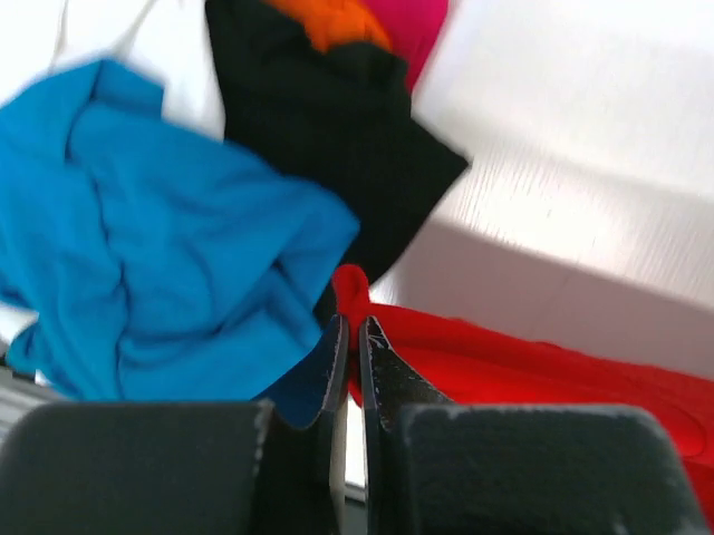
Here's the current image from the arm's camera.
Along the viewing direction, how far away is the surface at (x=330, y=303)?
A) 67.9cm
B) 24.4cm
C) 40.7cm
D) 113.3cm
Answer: B
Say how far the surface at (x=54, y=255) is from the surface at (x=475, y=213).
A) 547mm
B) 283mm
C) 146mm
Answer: B
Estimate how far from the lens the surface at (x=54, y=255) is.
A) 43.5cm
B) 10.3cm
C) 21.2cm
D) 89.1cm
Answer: C
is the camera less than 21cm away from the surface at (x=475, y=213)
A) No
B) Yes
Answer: A
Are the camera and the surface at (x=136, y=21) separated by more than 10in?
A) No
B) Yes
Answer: A
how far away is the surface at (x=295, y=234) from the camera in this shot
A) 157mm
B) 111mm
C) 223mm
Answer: C
